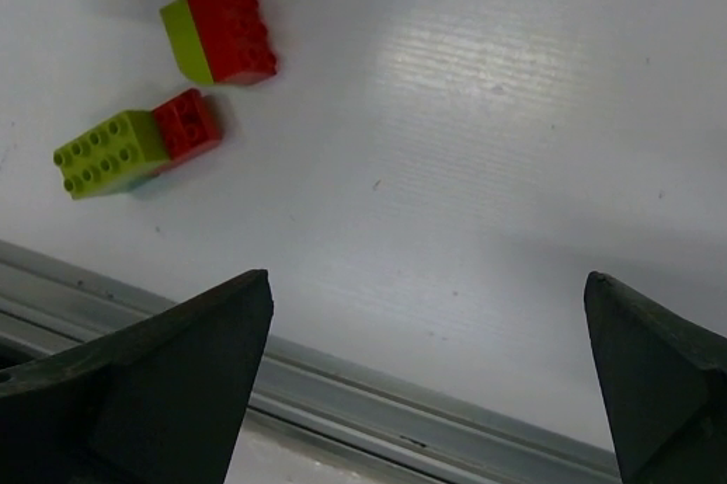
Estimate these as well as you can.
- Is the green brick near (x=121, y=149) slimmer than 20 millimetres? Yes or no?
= No
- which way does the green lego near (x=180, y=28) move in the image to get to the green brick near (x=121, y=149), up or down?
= down
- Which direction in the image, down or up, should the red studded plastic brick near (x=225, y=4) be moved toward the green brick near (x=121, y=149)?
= down
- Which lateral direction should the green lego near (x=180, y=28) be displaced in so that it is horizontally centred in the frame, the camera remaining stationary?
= right
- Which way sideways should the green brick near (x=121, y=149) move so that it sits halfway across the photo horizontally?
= right
